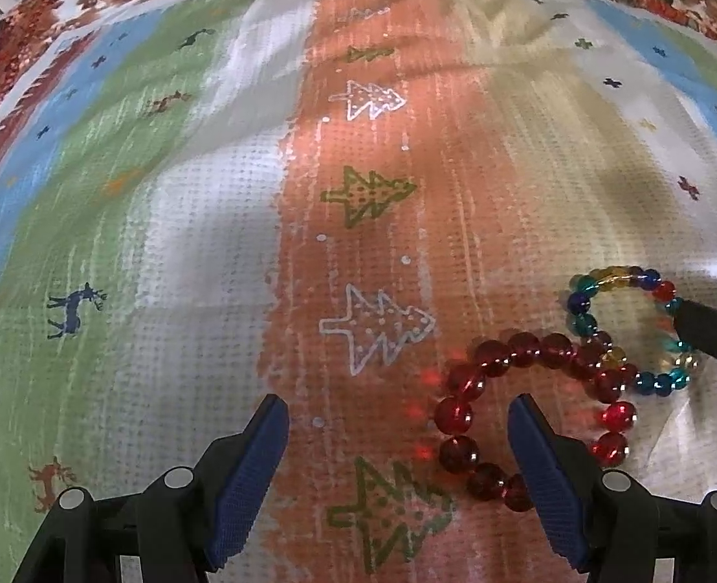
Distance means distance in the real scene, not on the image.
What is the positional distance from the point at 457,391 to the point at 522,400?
32 mm

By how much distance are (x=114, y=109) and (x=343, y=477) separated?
293 mm

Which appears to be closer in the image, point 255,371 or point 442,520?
point 442,520

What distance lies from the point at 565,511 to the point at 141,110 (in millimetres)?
312

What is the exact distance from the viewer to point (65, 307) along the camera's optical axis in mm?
156

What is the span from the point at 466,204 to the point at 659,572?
0.598ft

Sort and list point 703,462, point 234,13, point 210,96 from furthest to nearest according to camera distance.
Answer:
point 234,13
point 210,96
point 703,462

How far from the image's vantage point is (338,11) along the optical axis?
279mm

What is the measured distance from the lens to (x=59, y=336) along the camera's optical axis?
14.9 cm

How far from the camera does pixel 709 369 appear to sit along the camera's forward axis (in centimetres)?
12.5

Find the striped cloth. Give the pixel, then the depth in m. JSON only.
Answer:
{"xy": [197, 239], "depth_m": 0.170}

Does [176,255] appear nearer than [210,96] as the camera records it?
Yes

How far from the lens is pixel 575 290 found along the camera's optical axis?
0.148 m

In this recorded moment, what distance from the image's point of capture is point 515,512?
0.368ft

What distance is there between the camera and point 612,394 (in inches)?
4.92

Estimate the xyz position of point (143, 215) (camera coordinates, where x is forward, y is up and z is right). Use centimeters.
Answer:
(17.8, 3.8, -10.9)

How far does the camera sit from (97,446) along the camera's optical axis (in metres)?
0.125

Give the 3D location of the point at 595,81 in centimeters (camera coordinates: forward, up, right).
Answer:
(23.0, 16.2, 17.4)
